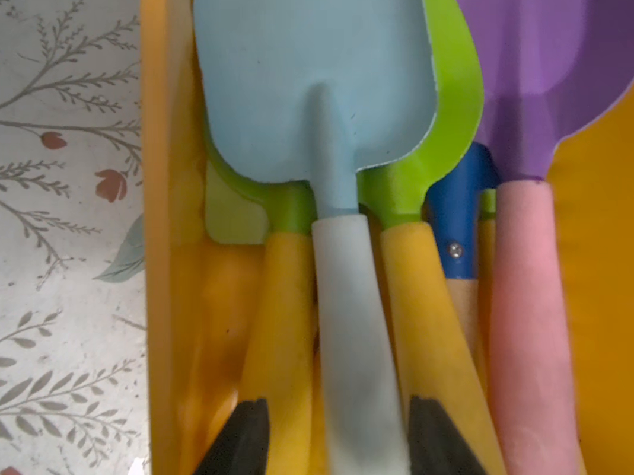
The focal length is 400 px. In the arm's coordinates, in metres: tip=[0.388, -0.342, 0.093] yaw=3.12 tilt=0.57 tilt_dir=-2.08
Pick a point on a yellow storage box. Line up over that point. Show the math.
Yellow storage box: pixel (626, 271)
Spot straight below the gripper: (311, 383)
Error right in the picture ≈ 0.114 m
Error up in the picture ≈ 0.026 m
Picture right, in the arm's axes = (cos(yaw), sin(yaw)) = (cos(3.12), sin(3.12)) = (-1.000, 0.022)
Picture up, in the arm's axes = (-sin(yaw), cos(yaw)) = (-0.022, -1.000)
Move = error right · picture right + error up · picture up = 0.114 · (-1.000, 0.022) + 0.026 · (-0.022, -1.000) = (-0.115, -0.023) m
New position = tip + move = (0.388, -0.342) + (-0.115, -0.023) = (0.273, -0.365) m
Distance to move = √((-0.115)² + (-0.023)²) = 0.117 m
Already lined up (within 0.02 m)? 0.117 ≥ 0.02, so no
